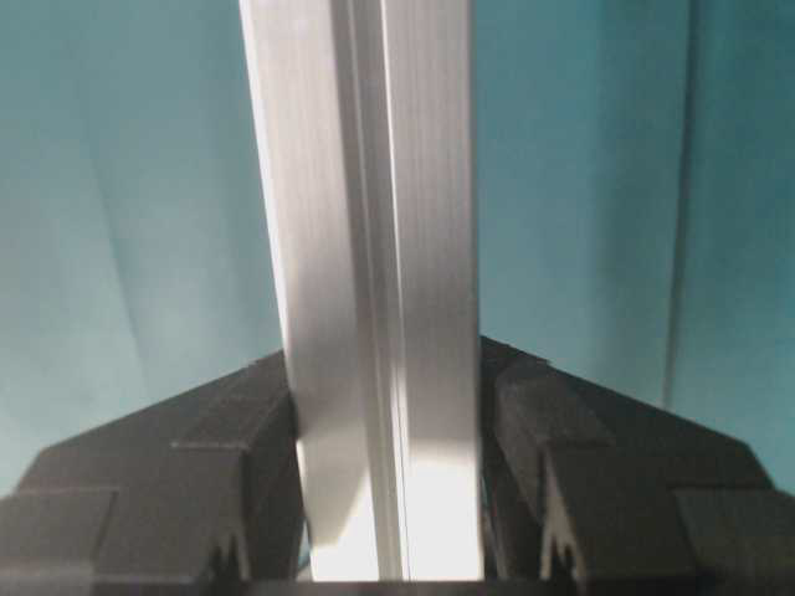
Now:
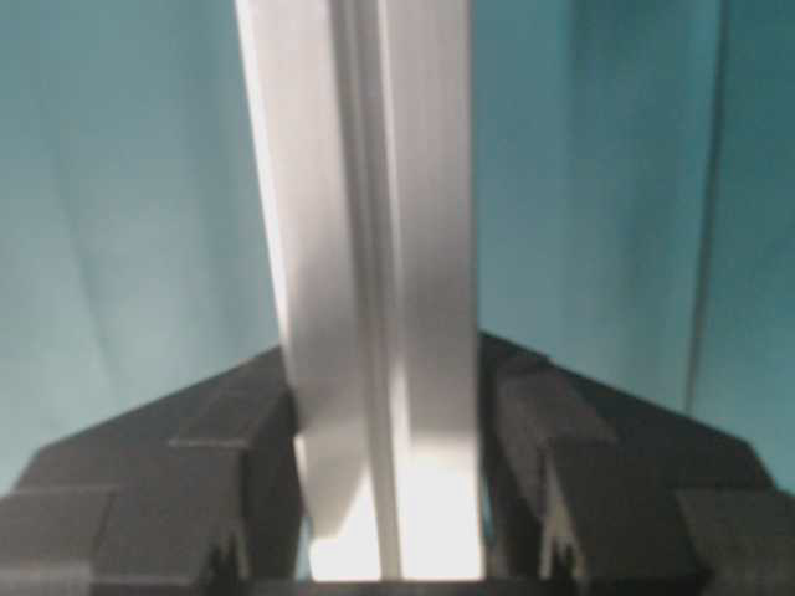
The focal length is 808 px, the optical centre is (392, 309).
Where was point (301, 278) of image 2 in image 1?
moved
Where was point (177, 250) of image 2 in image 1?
[205, 250]
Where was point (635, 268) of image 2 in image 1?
[616, 271]
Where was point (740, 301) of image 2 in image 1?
[712, 301]
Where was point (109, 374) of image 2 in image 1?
[140, 364]
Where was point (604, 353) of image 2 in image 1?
[589, 349]
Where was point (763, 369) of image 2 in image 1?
[735, 365]
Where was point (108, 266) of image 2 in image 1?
[143, 264]
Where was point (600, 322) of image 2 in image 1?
[585, 320]
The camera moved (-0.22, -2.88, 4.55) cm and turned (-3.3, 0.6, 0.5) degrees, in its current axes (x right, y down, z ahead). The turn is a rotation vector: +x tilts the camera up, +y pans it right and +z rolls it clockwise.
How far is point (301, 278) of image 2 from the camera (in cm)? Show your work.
In image 1: it moved, so can't triangulate
Depth ≈ 11.3 cm
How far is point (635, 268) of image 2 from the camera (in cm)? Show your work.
In image 1: (616, 271)
Lens distortion: small
Without the rotation = (616, 271) rotated by (3.3, -0.6, -0.5) degrees = (607, 222)
Shift in y = 222 - 268 = -46 px
Pixels from centre = 222 - 309 = -87 px
Depth = (focal length · move down - pixels from centre · move ahead) / shift = (808 · (-2.88) - (-87) · 4.55) / (-46) = (-2327.04 - (-395.85)) / (-46) = -1931.19 / (-46) = 42.0 cm
